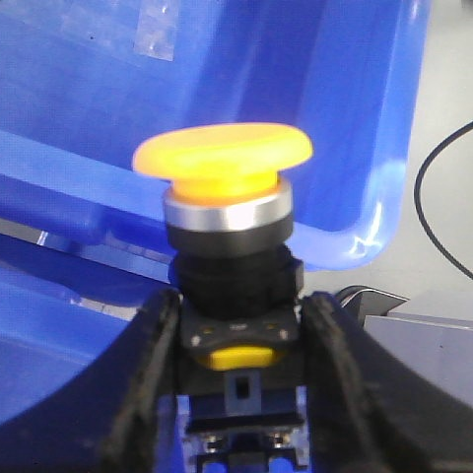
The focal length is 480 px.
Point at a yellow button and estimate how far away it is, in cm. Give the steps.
Pixel: (219, 165)
Endpoints: (135, 169), (305, 159)
Span in pixels = sqrt((305 - 135)**2 + (169 - 159)**2) = 170 px
True span ~ 3.7 cm
Depth = focal length * true span / span in pixels = 480 * 3.7 / 170 = 10.4 cm
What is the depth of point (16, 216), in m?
0.212
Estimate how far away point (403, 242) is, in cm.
127.1
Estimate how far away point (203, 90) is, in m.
0.401
